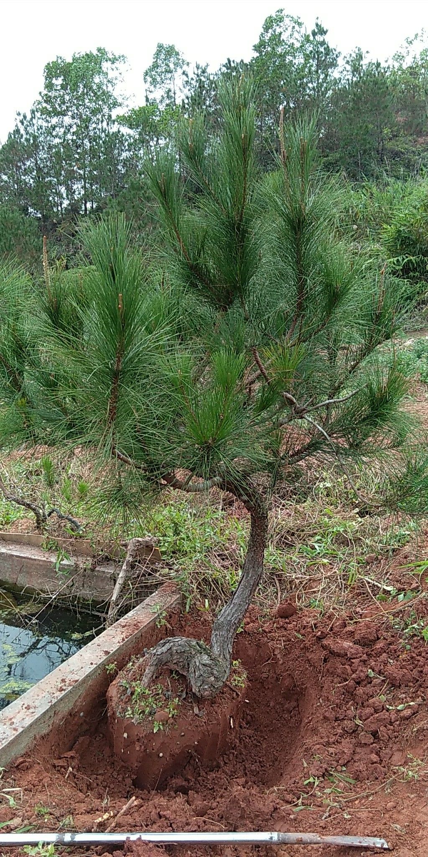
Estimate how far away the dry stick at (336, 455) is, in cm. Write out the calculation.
Edges: (308, 416), (370, 505)
Physical size ≈ 30.7 cm
Size in the image = √((370 - 308)² + (505 - 416)²) = 108 px
Focal length ≈ 560 px
Distance from the camera = focal length × physical size / size in the image = 560 × 30.7 / 108 = 159.2 cm
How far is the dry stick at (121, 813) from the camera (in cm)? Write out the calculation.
Edges: (135, 797), (107, 830)
Physical size ≈ 10.7 cm
Size in the image = √((135 - 107)² + (830 - 797)²) = 43 px
Distance from the camera = focal length × physical size / size in the image = 560 × 10.7 / 43 = 139.3 cm
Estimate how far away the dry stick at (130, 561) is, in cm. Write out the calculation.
Edges: (155, 538), (106, 624)
Physical size ≈ 44.2 cm
Size in the image = √((155 - 106)² + (624 - 538)²) = 99 px
Distance from the camera = focal length × physical size / size in the image = 560 × 44.2 / 99 = 250.0 cm
